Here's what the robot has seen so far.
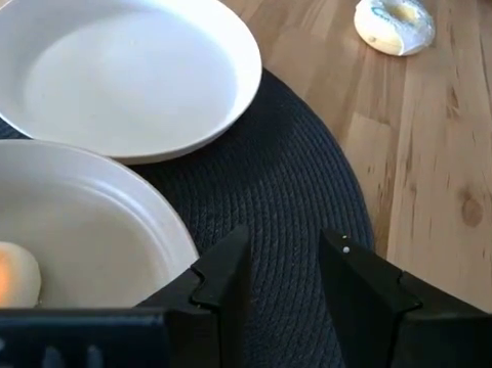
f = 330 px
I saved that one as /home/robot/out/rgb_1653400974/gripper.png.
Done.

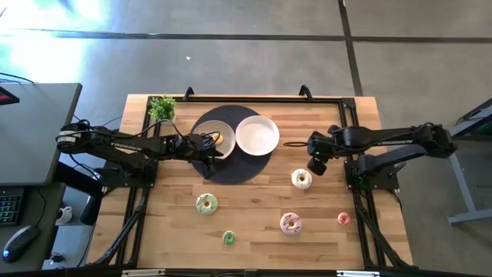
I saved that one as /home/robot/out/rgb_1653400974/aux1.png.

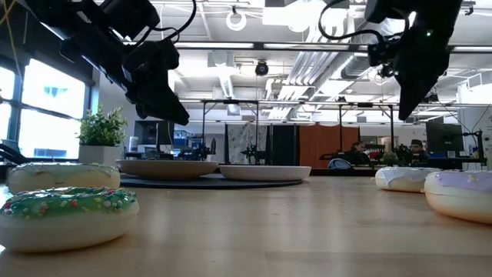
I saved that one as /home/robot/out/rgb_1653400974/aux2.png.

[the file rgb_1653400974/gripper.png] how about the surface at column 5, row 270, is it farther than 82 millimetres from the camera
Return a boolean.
true

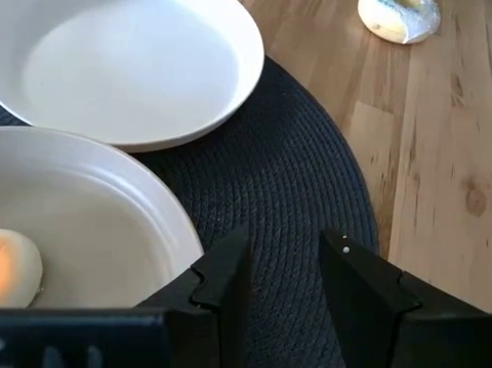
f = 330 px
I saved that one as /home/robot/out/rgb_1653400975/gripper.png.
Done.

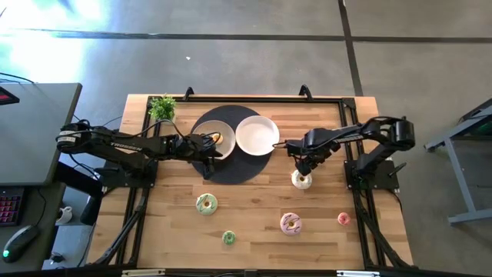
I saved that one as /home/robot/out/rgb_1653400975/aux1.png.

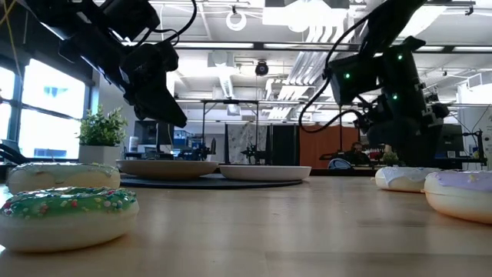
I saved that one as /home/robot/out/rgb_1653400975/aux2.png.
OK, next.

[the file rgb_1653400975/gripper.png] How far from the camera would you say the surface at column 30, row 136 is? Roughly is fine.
187 millimetres

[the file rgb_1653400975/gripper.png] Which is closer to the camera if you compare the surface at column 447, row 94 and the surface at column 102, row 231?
the surface at column 102, row 231

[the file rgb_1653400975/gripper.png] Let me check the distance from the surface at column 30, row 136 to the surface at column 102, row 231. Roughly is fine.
65 millimetres

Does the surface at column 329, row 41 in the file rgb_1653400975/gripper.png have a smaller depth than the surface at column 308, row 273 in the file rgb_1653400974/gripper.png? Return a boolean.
false

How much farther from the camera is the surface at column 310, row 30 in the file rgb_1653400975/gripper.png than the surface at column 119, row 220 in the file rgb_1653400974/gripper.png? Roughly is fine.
128 millimetres

